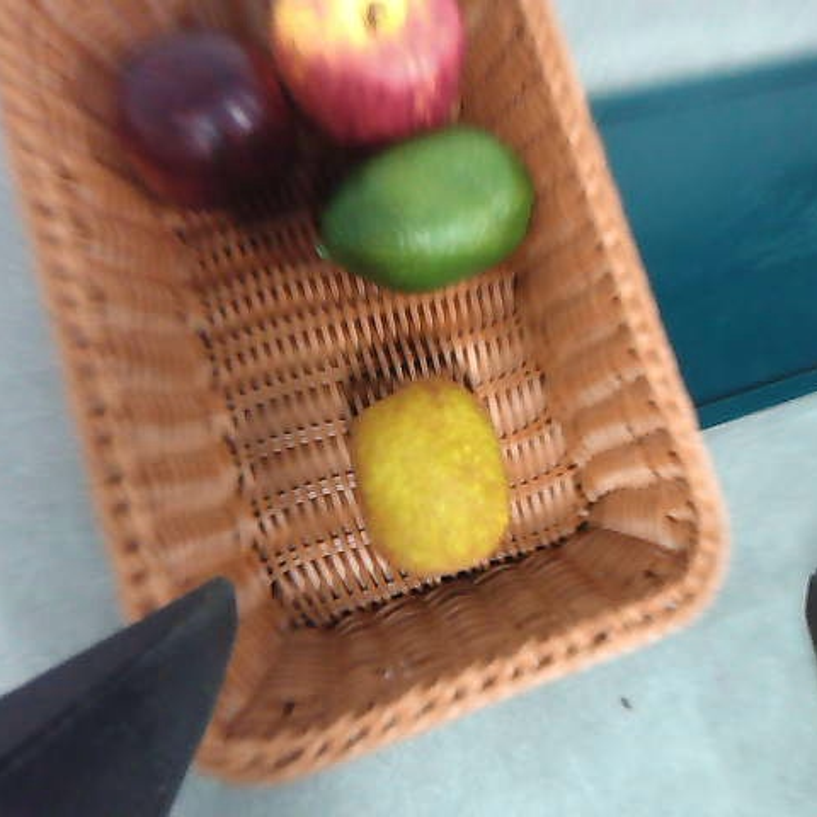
In the gripper frame, how far must I translate up or down so I'm aligned with the dark purple fruit located at [203, 106]?

Up 7.5 centimetres.

how far do my fingers have to go to hit the green fruit located at [428, 206], each way

Left 3.6 centimetres, up 4.2 centimetres and forward 18.0 centimetres.

The dark purple fruit located at [203, 106]: left or right of the hand?

Left.

How much space is there between your fingertips and the yellow-brown fruit?

14.5 centimetres.

Identify whether the brown wicker basket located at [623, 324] is left or right of the gripper in the image.

Right.

Looking at the image, is the red apple situated on the gripper's left or right?

Left.

how far is the brown wicker basket in front of gripper along the direction its pointing

17.2 centimetres.

